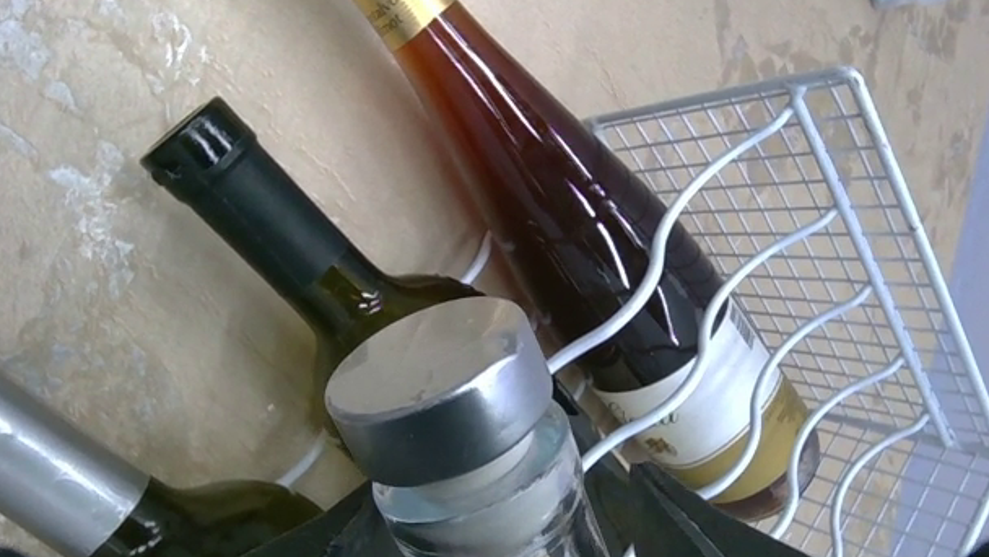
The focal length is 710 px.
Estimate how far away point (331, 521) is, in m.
0.102
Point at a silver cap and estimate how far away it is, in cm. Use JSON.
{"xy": [441, 390], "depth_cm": 10.1}
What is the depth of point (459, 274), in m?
0.308
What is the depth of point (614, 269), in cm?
26.6
